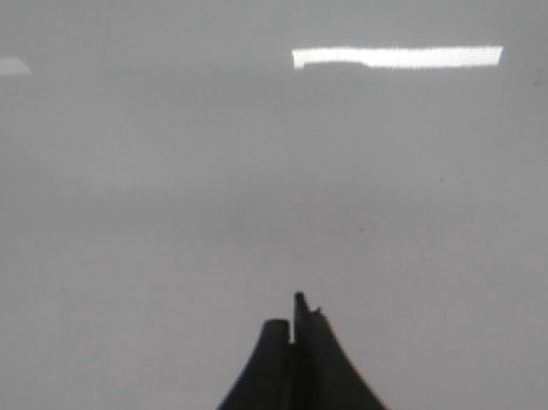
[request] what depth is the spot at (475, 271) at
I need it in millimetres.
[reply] 344
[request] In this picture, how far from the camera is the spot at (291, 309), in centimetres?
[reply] 35.3
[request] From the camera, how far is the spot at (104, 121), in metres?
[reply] 0.355
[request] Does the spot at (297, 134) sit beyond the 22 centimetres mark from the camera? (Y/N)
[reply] Y
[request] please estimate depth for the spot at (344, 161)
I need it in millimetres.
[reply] 345
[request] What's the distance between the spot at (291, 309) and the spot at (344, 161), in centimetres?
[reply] 9.3
